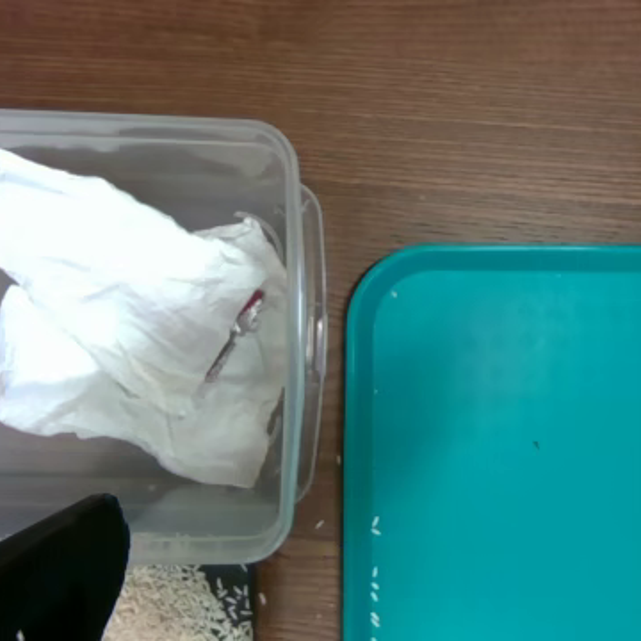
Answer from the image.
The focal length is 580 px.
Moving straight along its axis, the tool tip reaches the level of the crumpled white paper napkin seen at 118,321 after 0.190 metres.
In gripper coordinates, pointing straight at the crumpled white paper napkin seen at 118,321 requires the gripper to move down.
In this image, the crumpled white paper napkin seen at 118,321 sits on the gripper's left.
